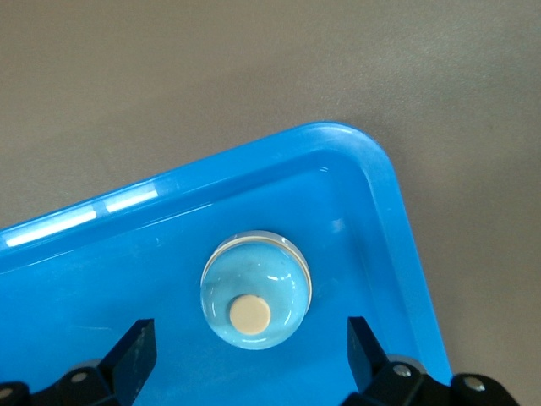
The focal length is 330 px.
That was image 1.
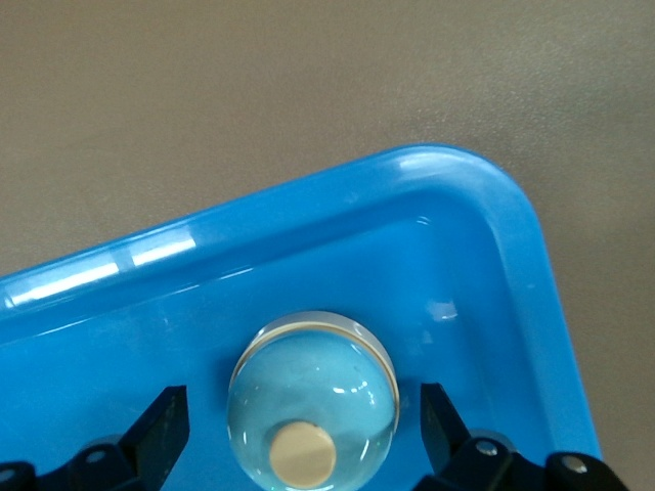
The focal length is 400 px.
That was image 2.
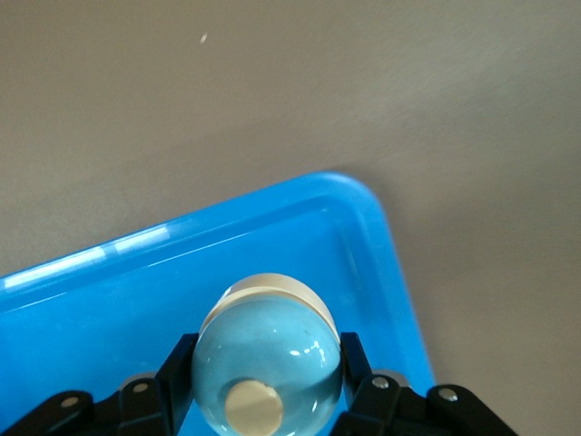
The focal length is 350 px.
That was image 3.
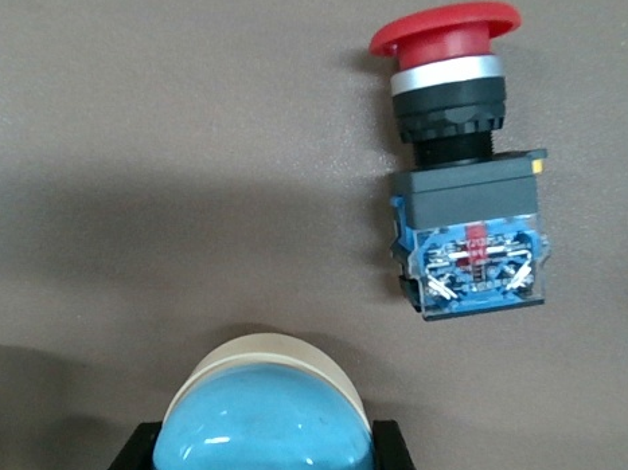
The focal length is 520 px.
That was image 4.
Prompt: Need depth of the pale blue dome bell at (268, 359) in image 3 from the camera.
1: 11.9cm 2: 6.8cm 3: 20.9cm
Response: 1

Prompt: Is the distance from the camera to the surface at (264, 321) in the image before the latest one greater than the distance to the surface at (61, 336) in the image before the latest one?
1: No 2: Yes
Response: 1

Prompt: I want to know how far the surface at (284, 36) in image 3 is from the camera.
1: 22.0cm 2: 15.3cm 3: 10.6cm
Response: 1

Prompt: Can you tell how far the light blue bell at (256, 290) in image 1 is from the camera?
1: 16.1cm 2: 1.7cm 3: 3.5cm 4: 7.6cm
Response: 1

